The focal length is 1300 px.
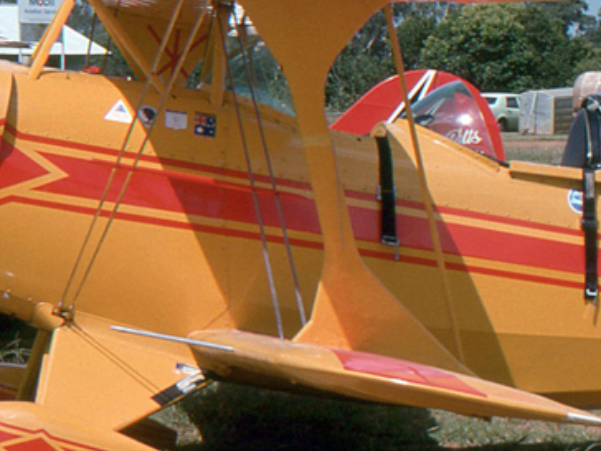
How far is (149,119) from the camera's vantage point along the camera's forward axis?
593cm

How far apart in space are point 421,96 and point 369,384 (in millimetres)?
4338

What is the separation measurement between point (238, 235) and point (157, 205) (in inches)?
15.1

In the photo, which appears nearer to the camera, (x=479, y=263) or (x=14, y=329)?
(x=479, y=263)

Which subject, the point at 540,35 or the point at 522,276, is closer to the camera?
the point at 522,276

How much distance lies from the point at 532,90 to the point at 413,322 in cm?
4523

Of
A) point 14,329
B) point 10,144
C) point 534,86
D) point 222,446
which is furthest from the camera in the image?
point 534,86

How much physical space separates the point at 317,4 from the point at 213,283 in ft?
4.58

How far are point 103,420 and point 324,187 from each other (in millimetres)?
1389

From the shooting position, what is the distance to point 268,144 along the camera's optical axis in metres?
6.01

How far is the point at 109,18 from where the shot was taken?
6.23m

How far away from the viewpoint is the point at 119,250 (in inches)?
232

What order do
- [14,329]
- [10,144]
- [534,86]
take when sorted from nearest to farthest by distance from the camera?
[10,144] < [14,329] < [534,86]

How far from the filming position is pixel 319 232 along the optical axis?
595 cm

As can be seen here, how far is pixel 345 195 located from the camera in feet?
19.4

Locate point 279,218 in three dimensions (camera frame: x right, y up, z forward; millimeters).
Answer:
(-90, 30, 5961)

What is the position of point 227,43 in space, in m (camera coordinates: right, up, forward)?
(-0.34, 0.85, 6.14)

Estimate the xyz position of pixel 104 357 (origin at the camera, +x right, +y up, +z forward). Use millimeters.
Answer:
(-854, -581, 5840)

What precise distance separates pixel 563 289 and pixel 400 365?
4.86ft

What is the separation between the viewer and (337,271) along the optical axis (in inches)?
225

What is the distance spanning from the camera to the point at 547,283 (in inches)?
240

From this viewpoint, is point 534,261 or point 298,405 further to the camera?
point 298,405

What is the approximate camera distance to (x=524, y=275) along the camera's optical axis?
19.9 feet
